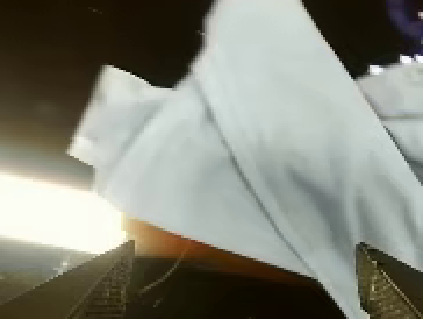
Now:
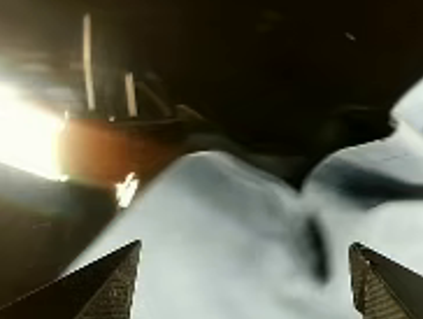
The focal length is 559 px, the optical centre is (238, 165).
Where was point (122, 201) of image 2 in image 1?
out of view
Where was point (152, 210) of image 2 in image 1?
out of view
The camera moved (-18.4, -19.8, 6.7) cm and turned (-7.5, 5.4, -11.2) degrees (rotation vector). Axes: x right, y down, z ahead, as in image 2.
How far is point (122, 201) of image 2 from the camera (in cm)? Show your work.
Match in image 1: out of view, so can't triangulate
Depth by eye ~ 27.9 cm
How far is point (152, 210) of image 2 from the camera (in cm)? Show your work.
Match in image 1: out of view, so can't triangulate
Depth by eye ~ 28.1 cm
